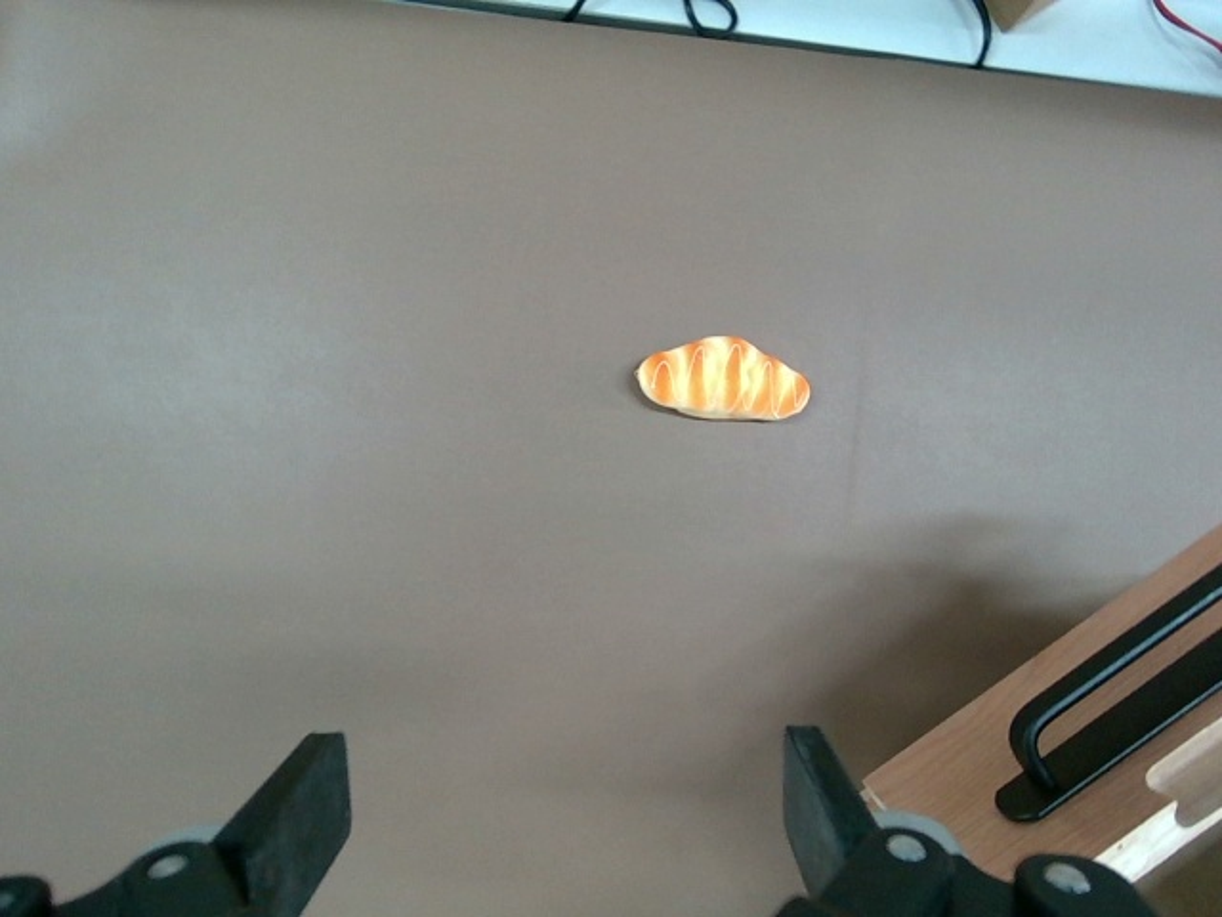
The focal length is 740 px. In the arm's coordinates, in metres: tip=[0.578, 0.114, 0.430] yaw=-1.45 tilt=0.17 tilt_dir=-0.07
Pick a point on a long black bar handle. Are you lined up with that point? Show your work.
Long black bar handle: at (1028, 725)
Where the gripper would land: (581, 538)
Offset right in the image ≈ 0.201 m
Offset up in the image ≈ -0.064 m
Image right, in the arm's axes = (cos(yaw), sin(yaw)) = (cos(-1.45), sin(-1.45)) = (0.121, -0.993)
Image up, in the arm's axes = (-sin(yaw), cos(yaw)) = (0.993, 0.121)
Move = offset right × image right + offset up × image up = 0.201 × (0.121, -0.993) + (-0.064) × (0.993, 0.121) = (-0.039, -0.207) m
New position = tip + move = (0.578, 0.114) + (-0.039, -0.207) = (0.539, -0.093) m
Length of the move = √((-0.039)² + (-0.207)²) = 0.211 m
Lined up (within 0.02 m)? 0.211 ≥ 0.02, so no
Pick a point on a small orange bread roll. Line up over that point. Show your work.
Small orange bread roll: at (715, 377)
Where the gripper would land: (581, 538)
Offset right in the image ≈ 0.104 m
Offset up in the image ≈ 0.122 m
Image right, in the arm's axes = (cos(yaw), sin(yaw)) = (cos(-1.45), sin(-1.45)) = (0.121, -0.993)
Image up, in the arm's axes = (-sin(yaw), cos(yaw)) = (0.993, 0.121)
Move = offset right × image right + offset up × image up = 0.104 × (0.121, -0.993) + 0.122 × (0.993, 0.121) = (0.134, -0.089) m
New position = tip + move = (0.578, 0.114) + (0.134, -0.089) = (0.712, 0.025) m
Length of the move = √(0.134² + (-0.089)²) = 0.161 m
Lined up before moving (within 0.02 m)? 0.161 ≥ 0.02, so no
